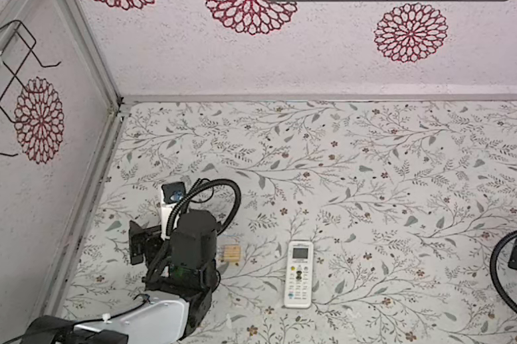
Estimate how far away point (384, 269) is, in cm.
94.7
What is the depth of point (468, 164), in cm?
110.8
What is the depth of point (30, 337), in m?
0.461
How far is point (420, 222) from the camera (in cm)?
101.6
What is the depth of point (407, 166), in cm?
110.4
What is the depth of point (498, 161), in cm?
111.7
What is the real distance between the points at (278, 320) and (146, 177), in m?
0.439
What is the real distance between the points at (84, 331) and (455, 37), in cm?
96.8
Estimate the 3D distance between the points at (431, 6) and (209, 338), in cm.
81.6
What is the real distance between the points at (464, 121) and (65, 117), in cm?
90.8
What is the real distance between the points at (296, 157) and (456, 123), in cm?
39.8
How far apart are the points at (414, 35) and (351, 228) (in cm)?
47.7
